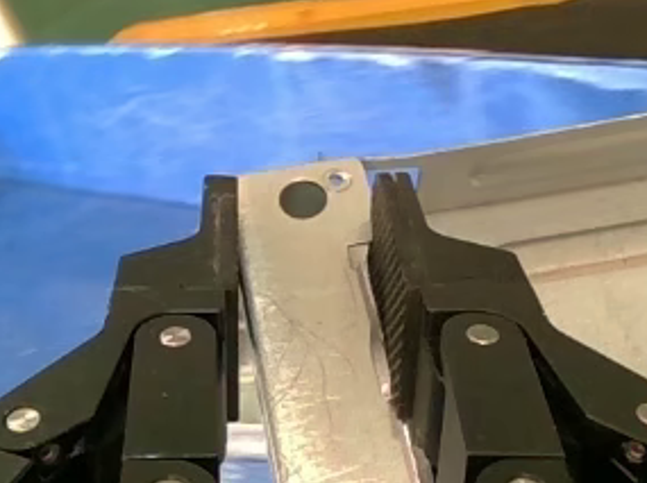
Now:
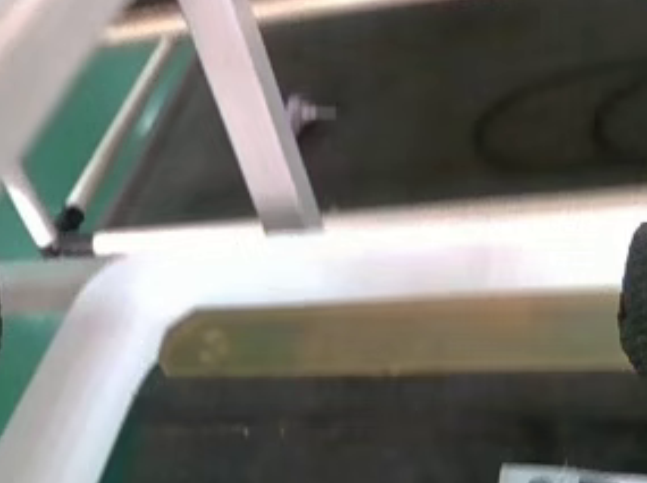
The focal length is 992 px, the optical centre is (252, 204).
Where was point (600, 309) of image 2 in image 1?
out of view
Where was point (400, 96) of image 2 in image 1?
out of view
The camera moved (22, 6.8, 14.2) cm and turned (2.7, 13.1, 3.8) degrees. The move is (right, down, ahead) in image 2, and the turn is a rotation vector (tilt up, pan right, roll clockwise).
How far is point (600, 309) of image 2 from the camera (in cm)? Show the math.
Same point in image 1: out of view, so can't triangulate
Depth by eye ~ 39.5 cm
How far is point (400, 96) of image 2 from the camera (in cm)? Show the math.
Same point in image 1: out of view, so can't triangulate
Depth by eye ~ 127.5 cm
